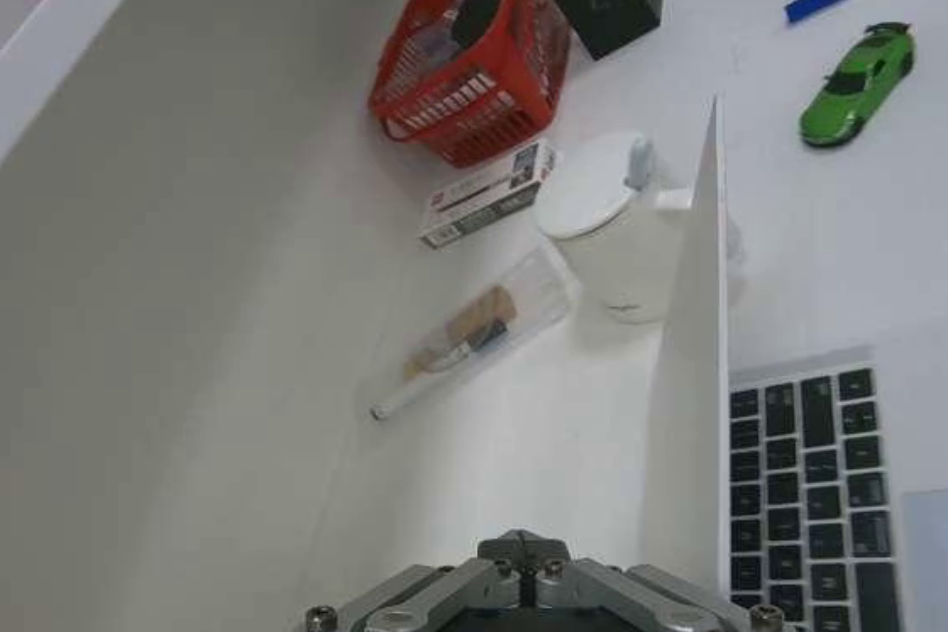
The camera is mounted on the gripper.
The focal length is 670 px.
Not the length, the width: how wide is the green toy car?
around 3.9 centimetres
Distance of the green toy car from the lens?
around 40.7 centimetres
the lid vs the keyboard, which is further away
the lid
Please compute the straight-line distance between the keyboard and the green toy car.
around 26.5 centimetres
